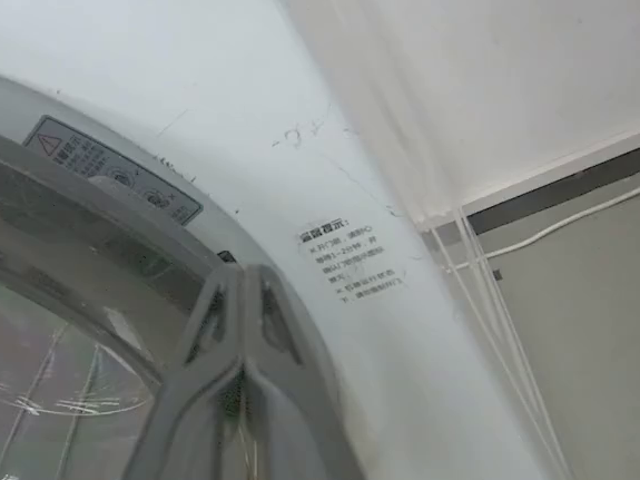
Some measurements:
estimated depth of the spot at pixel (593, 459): 60 centimetres
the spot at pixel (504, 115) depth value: 78 centimetres
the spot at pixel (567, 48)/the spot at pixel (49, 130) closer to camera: the spot at pixel (49, 130)
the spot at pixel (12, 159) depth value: 16 centimetres
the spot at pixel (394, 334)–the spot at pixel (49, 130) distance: 17 centimetres
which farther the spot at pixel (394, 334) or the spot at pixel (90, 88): the spot at pixel (394, 334)
